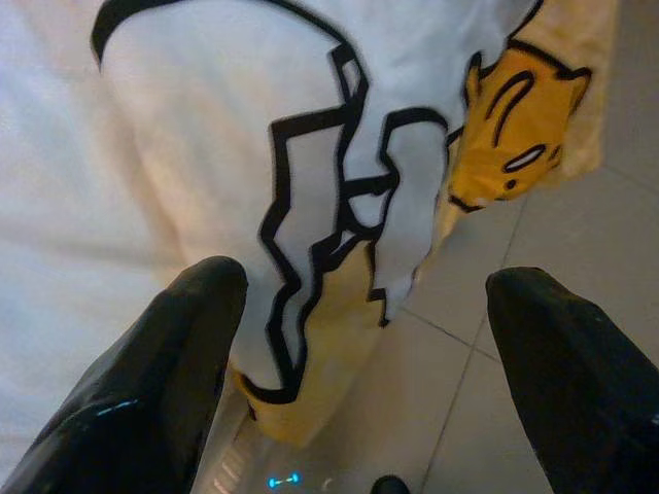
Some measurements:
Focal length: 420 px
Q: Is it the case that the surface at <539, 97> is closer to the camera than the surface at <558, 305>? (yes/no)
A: no
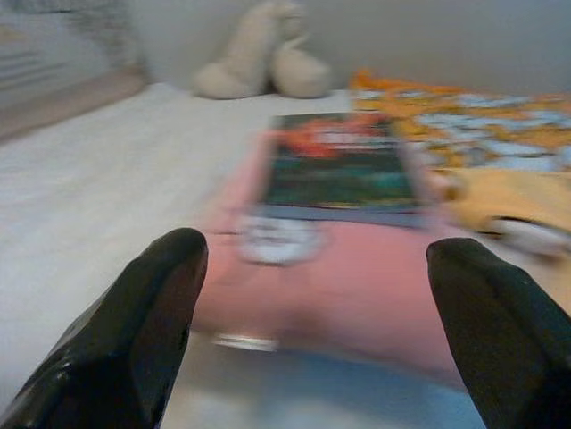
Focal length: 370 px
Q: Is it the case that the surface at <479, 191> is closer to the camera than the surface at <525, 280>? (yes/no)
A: no
